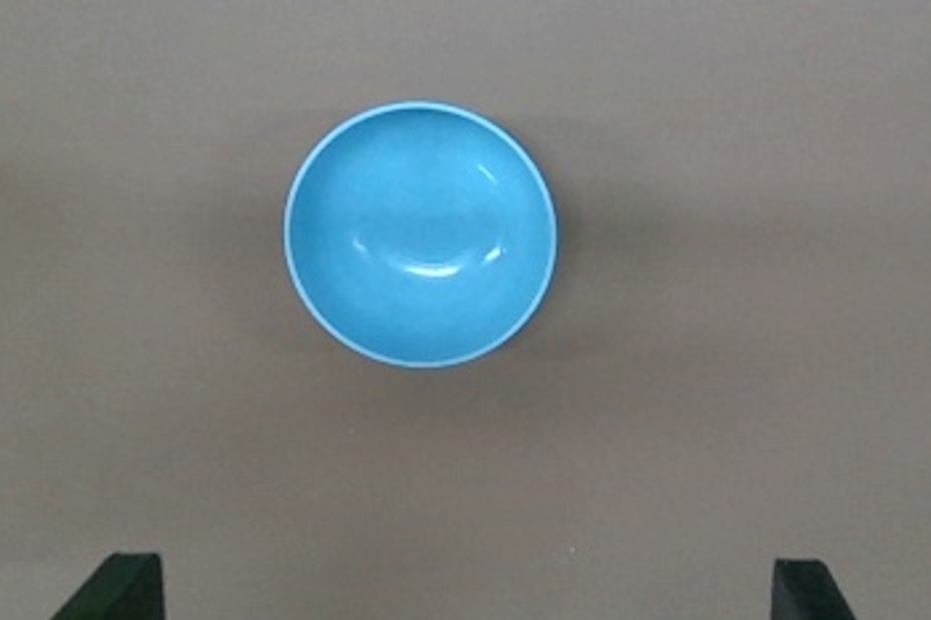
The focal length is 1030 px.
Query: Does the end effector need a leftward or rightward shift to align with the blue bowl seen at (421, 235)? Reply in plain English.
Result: To bring the tool in line with the blue bowl seen at (421, 235), nudge it left.
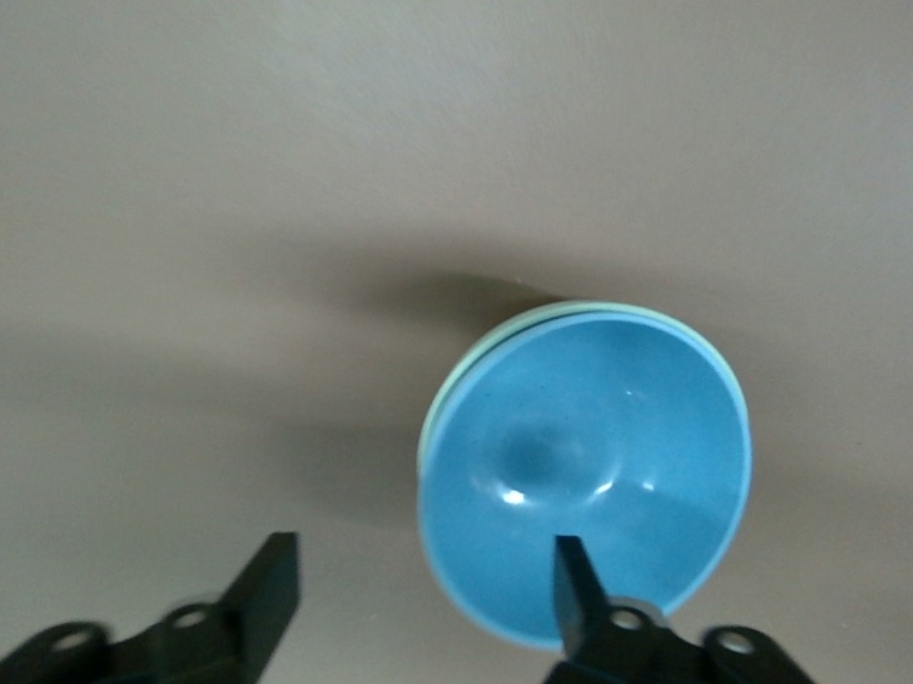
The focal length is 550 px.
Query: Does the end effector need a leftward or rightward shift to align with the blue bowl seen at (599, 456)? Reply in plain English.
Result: To bring the tool in line with the blue bowl seen at (599, 456), nudge it right.
